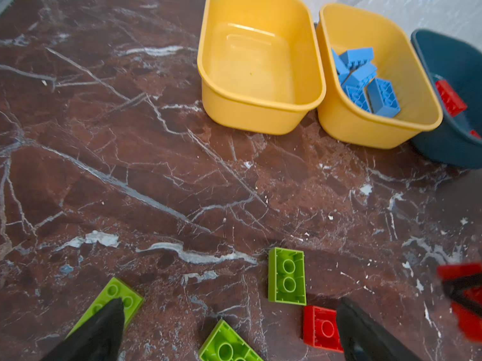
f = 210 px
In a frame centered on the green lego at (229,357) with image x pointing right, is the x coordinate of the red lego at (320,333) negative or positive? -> positive
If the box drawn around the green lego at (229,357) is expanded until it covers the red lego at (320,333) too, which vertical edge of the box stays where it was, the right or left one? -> left
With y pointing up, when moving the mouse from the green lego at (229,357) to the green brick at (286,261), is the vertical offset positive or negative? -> positive
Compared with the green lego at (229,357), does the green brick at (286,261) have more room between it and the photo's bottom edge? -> yes
